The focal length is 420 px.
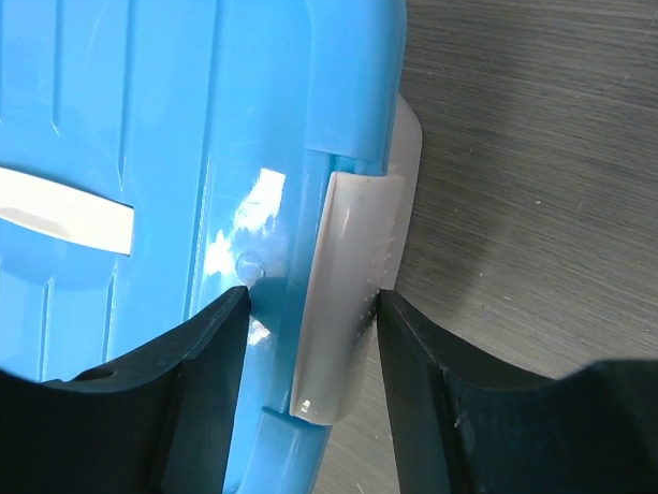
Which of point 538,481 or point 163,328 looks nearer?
point 538,481

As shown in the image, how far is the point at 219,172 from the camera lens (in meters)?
0.153

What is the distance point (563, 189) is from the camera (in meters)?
0.257

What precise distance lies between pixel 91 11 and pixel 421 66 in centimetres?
20.1

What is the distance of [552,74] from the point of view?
0.832ft

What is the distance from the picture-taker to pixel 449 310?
0.971 feet

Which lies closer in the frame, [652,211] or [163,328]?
[163,328]

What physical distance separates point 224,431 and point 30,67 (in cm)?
18.7

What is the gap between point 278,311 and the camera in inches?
5.70

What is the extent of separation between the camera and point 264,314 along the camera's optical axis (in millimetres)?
147

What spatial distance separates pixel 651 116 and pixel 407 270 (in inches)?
6.54

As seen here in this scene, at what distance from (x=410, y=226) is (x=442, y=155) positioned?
0.053 meters

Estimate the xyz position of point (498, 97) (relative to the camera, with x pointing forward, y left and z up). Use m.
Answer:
(0.268, -0.107, 0.095)

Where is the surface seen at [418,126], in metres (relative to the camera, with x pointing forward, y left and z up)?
(0.289, -0.061, 0.082)

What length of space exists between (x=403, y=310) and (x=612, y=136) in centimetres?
20.6

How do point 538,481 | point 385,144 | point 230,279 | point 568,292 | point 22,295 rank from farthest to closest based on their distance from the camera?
point 568,292, point 22,295, point 230,279, point 385,144, point 538,481

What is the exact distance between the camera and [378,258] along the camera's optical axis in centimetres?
14.0

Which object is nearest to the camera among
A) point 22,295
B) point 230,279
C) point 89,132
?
point 230,279

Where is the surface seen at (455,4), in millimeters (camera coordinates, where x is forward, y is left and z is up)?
(275, -83, 158)

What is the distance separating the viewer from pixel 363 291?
0.457 ft

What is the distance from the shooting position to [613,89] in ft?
0.790

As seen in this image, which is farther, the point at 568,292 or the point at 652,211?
the point at 568,292

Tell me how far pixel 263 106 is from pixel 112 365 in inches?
3.86
